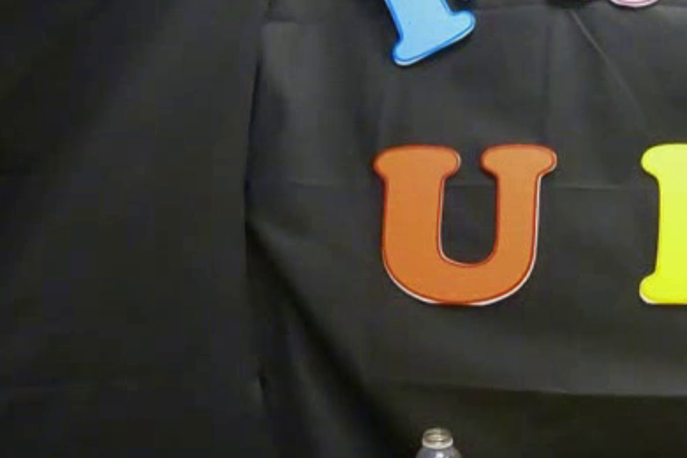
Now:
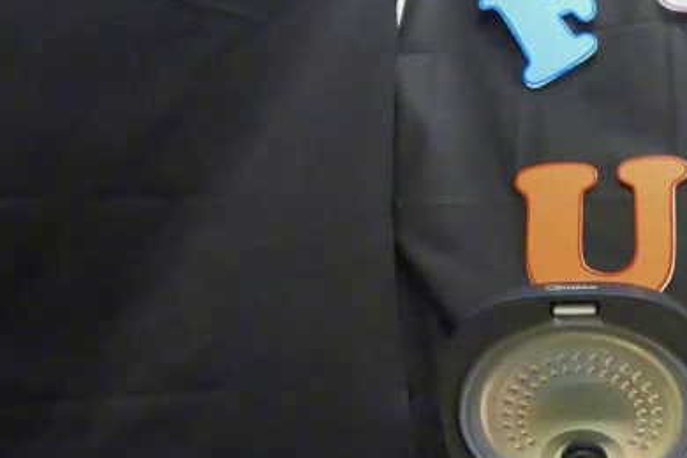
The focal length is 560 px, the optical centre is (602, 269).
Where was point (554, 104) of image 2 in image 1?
[421, 84]
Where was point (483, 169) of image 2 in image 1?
[342, 149]
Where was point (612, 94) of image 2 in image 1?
[483, 77]
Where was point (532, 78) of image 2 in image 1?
[402, 55]
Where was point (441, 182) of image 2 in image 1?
[297, 162]
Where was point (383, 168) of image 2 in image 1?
[239, 144]
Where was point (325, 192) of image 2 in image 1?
[178, 171]
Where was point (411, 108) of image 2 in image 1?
[274, 80]
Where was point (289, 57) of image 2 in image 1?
[157, 22]
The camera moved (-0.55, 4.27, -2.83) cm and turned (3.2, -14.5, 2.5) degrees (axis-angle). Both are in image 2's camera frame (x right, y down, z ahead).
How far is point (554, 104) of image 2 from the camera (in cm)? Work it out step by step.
In image 1: (421, 84)
Lens distortion: too large to triangulate
Depth by eye ~ 100.1 cm
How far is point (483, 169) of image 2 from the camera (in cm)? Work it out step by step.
In image 1: (342, 149)
Lens distortion: too large to triangulate
Depth by eye ~ 101.5 cm
